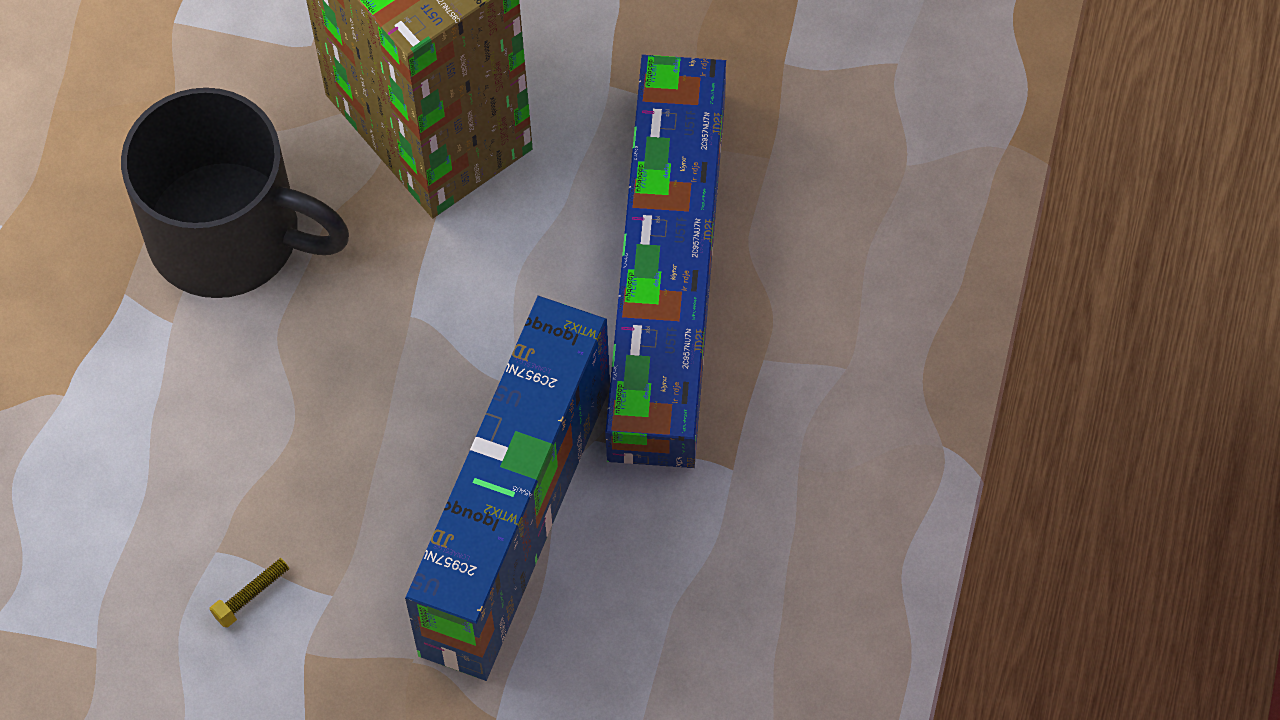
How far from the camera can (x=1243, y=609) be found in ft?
7.330

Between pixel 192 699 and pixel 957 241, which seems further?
pixel 957 241

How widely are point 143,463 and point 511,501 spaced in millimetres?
217

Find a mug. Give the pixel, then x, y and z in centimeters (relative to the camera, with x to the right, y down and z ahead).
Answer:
[213,179], at (-22.6, -9.5, 168.9)

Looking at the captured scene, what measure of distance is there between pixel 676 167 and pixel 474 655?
28.2cm

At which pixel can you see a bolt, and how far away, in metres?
(247,593), 1.585 metres

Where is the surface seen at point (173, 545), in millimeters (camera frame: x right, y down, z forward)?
(-235, 93, 1606)

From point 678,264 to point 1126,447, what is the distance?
747 mm

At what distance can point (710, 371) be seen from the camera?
1643 millimetres

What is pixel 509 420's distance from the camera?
5.055 feet

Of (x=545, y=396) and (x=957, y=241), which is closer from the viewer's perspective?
(x=545, y=396)

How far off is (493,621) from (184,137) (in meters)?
0.317

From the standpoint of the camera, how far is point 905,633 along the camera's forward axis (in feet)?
5.188

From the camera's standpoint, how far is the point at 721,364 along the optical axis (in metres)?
1.644

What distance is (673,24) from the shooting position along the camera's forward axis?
5.674ft

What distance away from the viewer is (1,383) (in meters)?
1.645

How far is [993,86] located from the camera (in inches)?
67.36

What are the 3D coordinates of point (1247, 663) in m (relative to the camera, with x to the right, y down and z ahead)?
(0.422, 0.211, 2.217)
